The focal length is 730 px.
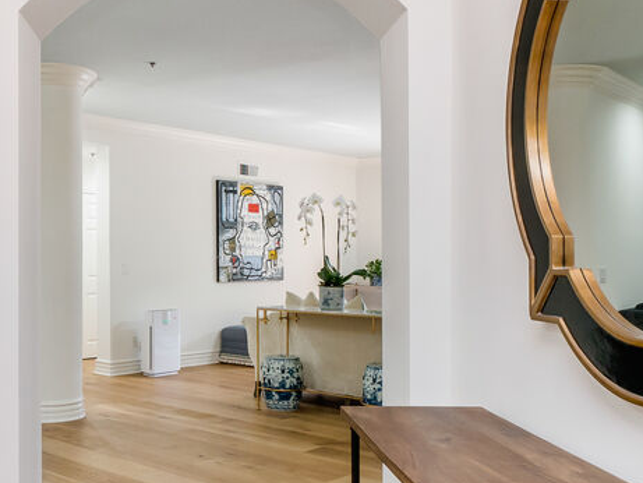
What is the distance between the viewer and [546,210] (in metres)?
1.66

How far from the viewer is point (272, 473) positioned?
12.6ft

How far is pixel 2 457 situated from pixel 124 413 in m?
3.11

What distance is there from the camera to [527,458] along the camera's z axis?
5.03 ft

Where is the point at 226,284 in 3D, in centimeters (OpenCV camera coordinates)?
(-111, 49, 836)

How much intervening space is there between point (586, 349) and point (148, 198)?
21.1 ft

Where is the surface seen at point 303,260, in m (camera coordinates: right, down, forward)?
(-0.26, 0.25, 9.53)

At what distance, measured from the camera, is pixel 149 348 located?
697 centimetres

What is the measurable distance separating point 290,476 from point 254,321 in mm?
2962

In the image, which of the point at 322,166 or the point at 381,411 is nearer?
the point at 381,411

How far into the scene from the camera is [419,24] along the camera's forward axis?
239 centimetres

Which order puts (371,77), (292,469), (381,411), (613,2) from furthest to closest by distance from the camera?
1. (371,77)
2. (292,469)
3. (381,411)
4. (613,2)

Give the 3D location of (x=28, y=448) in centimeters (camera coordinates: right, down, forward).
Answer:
(-98, 69, 235)

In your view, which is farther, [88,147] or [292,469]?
[88,147]

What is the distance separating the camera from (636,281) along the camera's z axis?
139 centimetres

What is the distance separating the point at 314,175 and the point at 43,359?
213 inches

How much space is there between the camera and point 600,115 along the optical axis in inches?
60.6

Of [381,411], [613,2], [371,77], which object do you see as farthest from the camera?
[371,77]

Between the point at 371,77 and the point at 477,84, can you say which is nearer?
the point at 477,84

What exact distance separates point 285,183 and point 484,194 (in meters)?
7.22

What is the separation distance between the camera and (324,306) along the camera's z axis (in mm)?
5761

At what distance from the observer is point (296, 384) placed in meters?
5.53

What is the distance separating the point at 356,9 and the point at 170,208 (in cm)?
530
